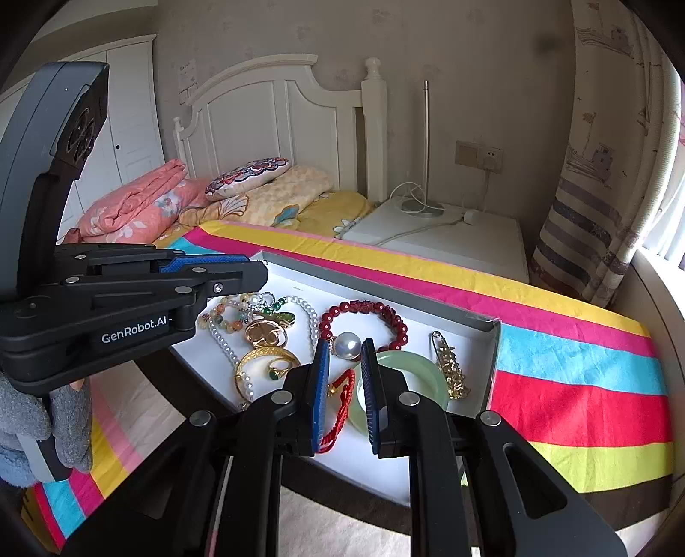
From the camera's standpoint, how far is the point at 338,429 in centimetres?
16.3

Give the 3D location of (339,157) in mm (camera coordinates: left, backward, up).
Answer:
(21, -1002, 515)

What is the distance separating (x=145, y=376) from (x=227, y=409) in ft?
0.379

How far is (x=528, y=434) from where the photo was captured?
144 millimetres

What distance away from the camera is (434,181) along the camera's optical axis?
2.966ft

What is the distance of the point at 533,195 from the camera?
72.8cm

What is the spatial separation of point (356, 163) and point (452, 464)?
42.27 inches

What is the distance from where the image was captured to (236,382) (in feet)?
0.642

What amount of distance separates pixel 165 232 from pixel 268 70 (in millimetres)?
882

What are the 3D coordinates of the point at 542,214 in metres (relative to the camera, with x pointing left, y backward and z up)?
(-0.723, -0.742, 0.251)

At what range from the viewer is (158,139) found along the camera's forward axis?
1581 mm

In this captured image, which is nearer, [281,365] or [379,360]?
[379,360]

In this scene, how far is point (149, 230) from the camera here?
0.868 m

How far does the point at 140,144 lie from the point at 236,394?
7.731ft

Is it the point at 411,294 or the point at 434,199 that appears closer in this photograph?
the point at 411,294

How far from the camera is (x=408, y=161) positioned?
0.911 metres

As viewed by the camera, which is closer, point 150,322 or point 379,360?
point 150,322
